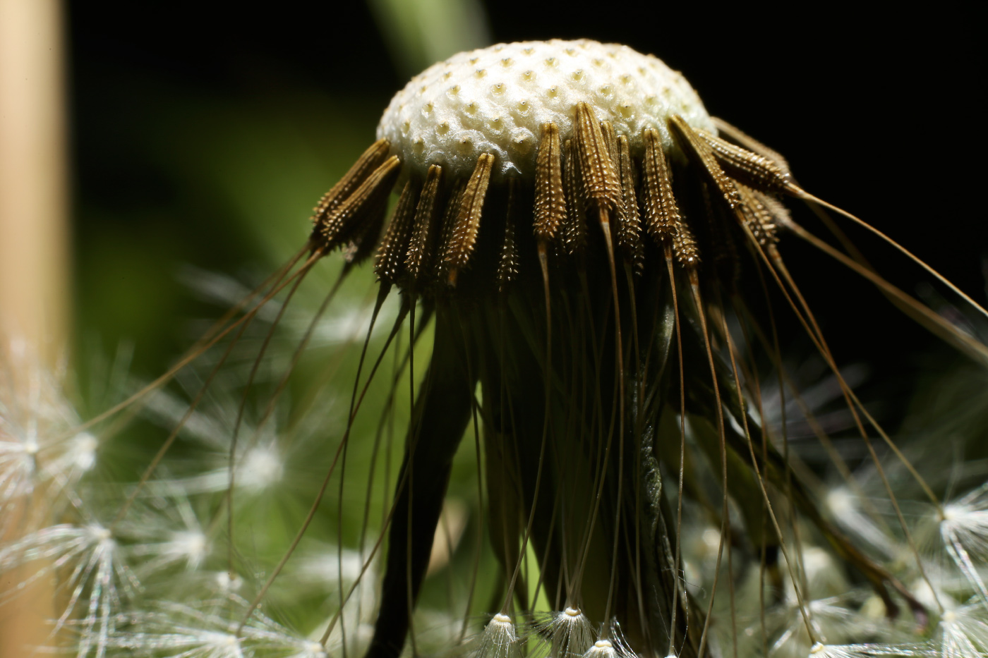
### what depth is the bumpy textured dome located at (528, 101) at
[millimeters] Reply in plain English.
The bumpy textured dome located at (528, 101) is at a depth of 30 mm.

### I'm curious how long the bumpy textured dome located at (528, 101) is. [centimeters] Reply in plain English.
The overall length of the bumpy textured dome located at (528, 101) works out to 1.0 cm.

